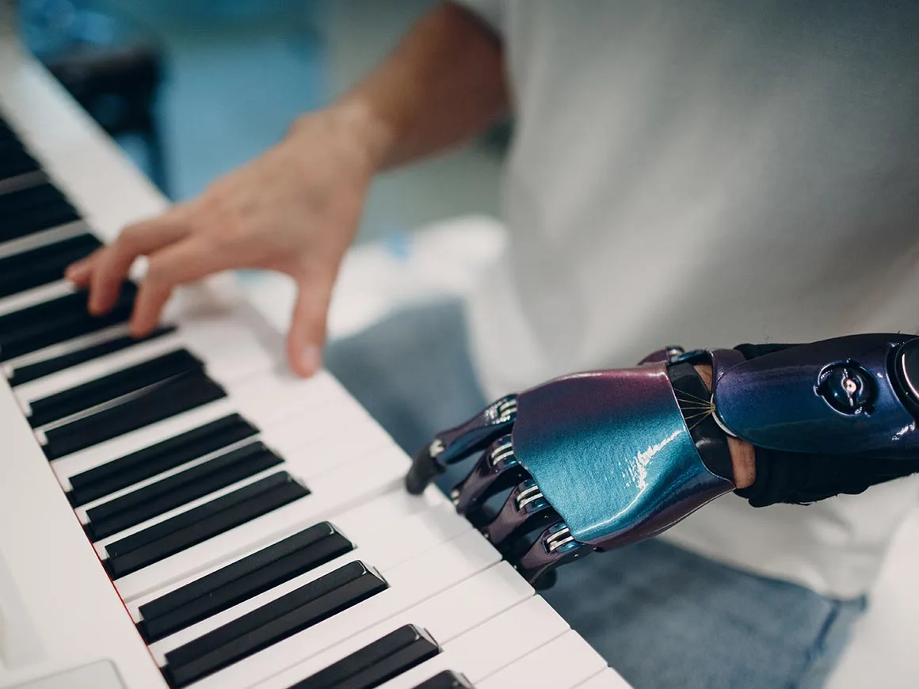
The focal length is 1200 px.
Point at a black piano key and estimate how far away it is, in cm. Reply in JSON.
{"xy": [242, 580], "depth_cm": 48.4}
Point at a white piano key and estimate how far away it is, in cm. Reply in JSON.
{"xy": [365, 551], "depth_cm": 49.6}
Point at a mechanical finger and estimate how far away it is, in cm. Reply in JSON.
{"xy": [460, 443], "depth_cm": 48.5}
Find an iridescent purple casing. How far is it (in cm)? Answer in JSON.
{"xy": [613, 453], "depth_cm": 44.4}
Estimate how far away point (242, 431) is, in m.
0.553
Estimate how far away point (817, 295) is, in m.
0.571
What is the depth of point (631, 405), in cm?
44.8
